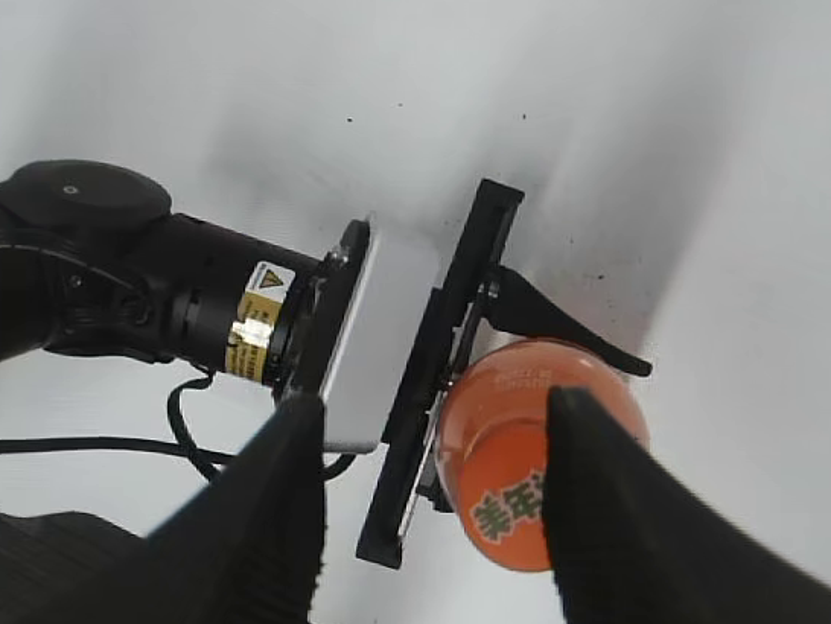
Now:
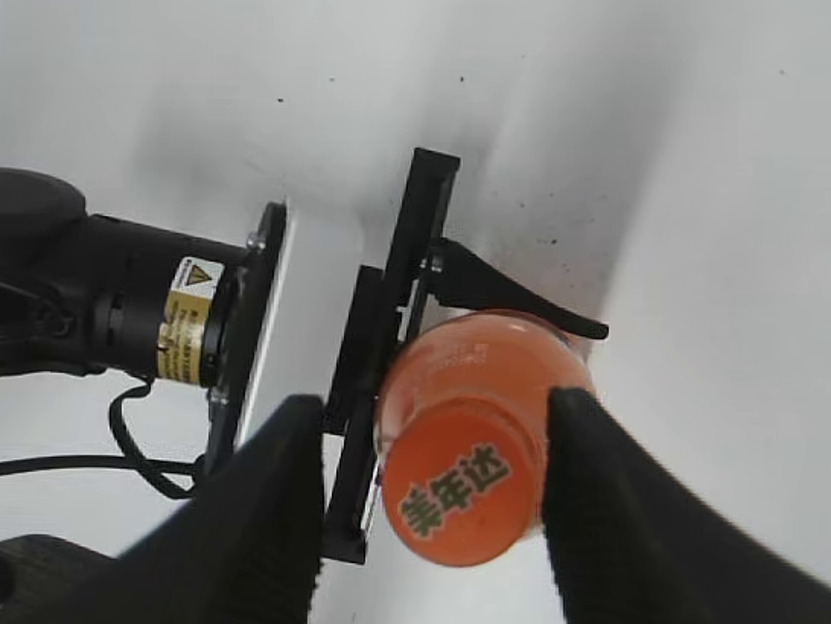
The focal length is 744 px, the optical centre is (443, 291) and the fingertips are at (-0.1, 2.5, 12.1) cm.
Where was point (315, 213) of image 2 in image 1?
[397, 234]
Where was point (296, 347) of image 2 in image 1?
[367, 357]
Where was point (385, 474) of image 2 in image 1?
[446, 481]
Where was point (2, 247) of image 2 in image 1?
[91, 235]
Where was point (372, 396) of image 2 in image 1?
[424, 408]
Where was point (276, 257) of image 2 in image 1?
[357, 271]
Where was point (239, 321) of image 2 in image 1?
[314, 327]
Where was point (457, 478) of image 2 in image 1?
[528, 490]
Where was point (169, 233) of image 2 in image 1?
[244, 237]
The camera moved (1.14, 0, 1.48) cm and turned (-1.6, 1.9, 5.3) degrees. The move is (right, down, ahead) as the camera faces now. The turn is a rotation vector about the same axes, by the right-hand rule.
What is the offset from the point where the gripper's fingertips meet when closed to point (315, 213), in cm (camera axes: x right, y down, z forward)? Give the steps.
Same point in image 1: (397, 234)
Lens distortion: small
Corrected for the turn = (397, 234) rotated by (1.6, -1.9, -5.3) degrees = (366, 219)
Parallax in x = 366 - 315 = 51 px
Pixels from centre = 366 - 443 = -77 px
Depth = (focal length * move right - pixels from centre * move ahead) / parallax = (744 * 1.14 - (-77) * 1.48) / 51 = (848.16 - (-113.96)) / 51 = 962.12 / 51 = 18.9 cm
Right of the camera = (x - centre x) * depth / focal length = (315 - 443) * 18.9 / 744 = -3.3 cm
Down from the camera = (y - centre y) * depth / focal length = (213 - 291) * 18.9 / 744 = -2.0 cm
Offset = (right, down, depth) - fingertips = (-3.3, -2.0, 18.9) - (-0.1, 2.5, 12.1) = (-3.2, -4.5, 6.8) cm
Between the fingers? no
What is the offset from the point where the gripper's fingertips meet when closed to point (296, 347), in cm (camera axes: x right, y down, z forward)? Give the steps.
Same point in image 1: (367, 357)
Lens distortion: small
Corrected for the turn = (367, 357) rotated by (1.6, -1.9, -5.3) degrees = (348, 344)
Parallax in x = 348 - 296 = 52 px
Pixels from centre = 348 - 443 = -95 px
Depth = (focal length * move right - pixels from centre * move ahead) / parallax = (744 * 1.14 - (-95) * 1.48) / 52 = (848.16 - (-140.6)) / 52 = 988.76 / 52 = 19.0 cm
Right of the camera = (x - centre x) * depth / focal length = (296 - 443) * 19.0 / 744 = -3.8 cm
Down from the camera = (y - centre y) * depth / focal length = (347 - 291) * 19.0 / 744 = 1.4 cm
Offset = (right, down, depth) - fingertips = (-3.8, 1.4, 19.0) - (-0.1, 2.5, 12.1) = (-3.7, -1.1, 6.9) cm
Between the fingers? no
